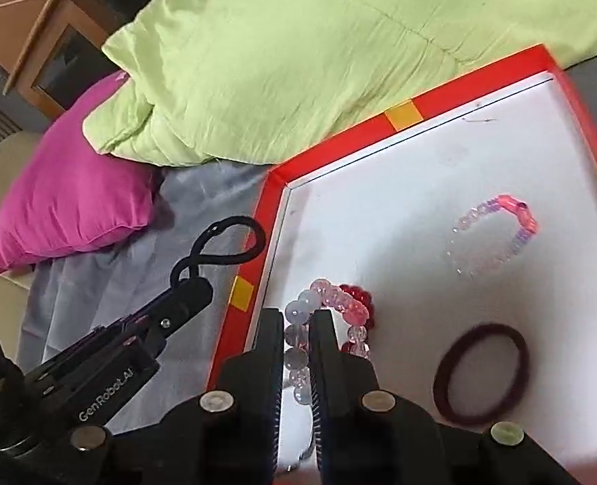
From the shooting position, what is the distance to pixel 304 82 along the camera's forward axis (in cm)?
34.5

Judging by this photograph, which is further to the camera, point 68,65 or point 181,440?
point 68,65

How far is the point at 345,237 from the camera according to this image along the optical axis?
12.00 inches

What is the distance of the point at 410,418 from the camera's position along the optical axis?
7.4 centimetres

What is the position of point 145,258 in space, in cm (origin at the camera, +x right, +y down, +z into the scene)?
(-22.4, 2.5, 58.5)

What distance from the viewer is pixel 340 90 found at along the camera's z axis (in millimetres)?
340

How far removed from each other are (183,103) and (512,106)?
307mm

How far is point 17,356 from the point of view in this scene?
0.596 metres

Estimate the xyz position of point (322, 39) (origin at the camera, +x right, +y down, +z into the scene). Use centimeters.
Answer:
(2.0, -16.7, 31.4)

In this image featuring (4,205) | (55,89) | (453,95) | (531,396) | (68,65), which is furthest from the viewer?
(55,89)

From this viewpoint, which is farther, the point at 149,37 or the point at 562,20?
the point at 149,37

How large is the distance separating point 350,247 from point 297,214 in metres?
0.084

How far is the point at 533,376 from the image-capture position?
0.525ft

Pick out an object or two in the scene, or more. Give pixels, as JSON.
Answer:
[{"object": "pink bead bracelet", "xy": [341, 304]}]

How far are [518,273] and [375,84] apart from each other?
0.203 meters

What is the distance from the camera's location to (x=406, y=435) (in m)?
0.069

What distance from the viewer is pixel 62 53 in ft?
2.704

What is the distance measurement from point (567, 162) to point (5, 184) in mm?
1117
